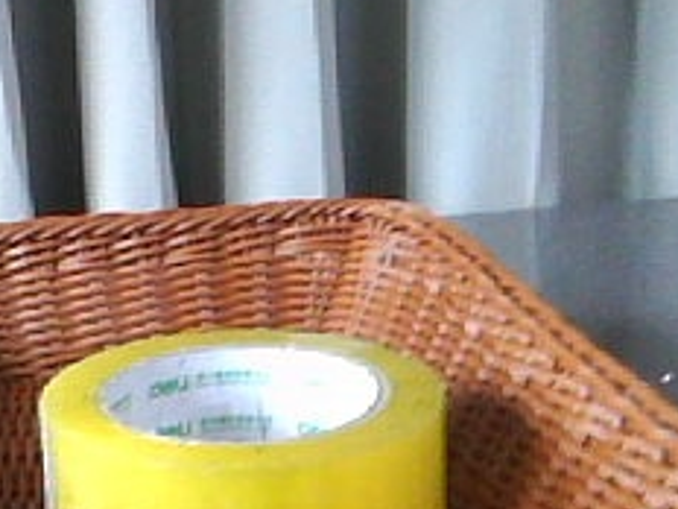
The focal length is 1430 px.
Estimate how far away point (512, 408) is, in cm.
41.4
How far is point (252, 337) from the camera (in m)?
0.43
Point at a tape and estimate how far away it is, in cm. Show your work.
Pixel: (279, 449)
Endpoints: (48, 484), (443, 477)
Size in the image = √((443 - 48)² + (484 - 477)²) = 395 px
True size ≈ 10.3 cm
Depth = focal length × true size / size in the image = 1430 × 10.3 / 395 = 37.3 cm
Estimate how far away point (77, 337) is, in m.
0.56
